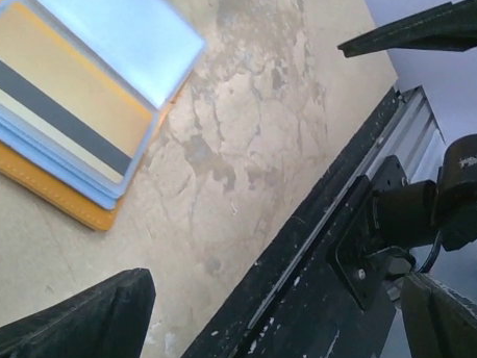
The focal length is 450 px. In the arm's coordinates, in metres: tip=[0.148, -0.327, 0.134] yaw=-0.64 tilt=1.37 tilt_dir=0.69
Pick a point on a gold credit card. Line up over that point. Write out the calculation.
Gold credit card: at (27, 69)
Spot straight below the gripper: (91, 321)
Offset right in the picture ≈ -0.061 m
Offset up in the picture ≈ 0.108 m
Picture right, in the arm's axes = (cos(yaw), sin(yaw)) = (cos(-0.64), sin(-0.64)) = (0.802, -0.597)
Picture up, in the arm's axes = (-sin(yaw), cos(yaw)) = (0.597, 0.802)
Move = offset right * picture right + offset up * picture up = -0.061 * (0.802, -0.597) + 0.108 * (0.597, 0.802) = (0.016, 0.123) m
New position = tip + move = (0.148, -0.327) + (0.016, 0.123) = (0.164, -0.204) m
Distance to move = sqrt(0.016^2 + 0.123^2) = 0.124 m
Lined up before moving (within 0.02 m)? 0.124 >= 0.02, so no
